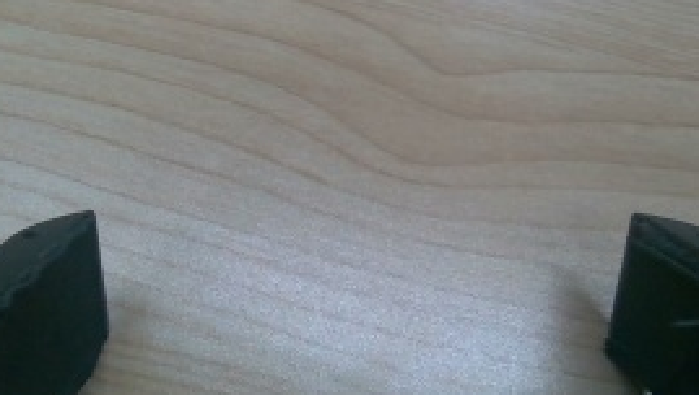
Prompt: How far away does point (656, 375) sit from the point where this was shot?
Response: 8.1 centimetres

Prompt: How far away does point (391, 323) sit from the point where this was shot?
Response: 10.2 centimetres

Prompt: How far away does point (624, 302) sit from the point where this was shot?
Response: 8.5 centimetres

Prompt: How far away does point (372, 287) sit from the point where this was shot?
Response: 10.5 centimetres

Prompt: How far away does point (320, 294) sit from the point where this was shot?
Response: 10.3 centimetres

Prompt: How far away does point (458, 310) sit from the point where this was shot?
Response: 10.4 centimetres

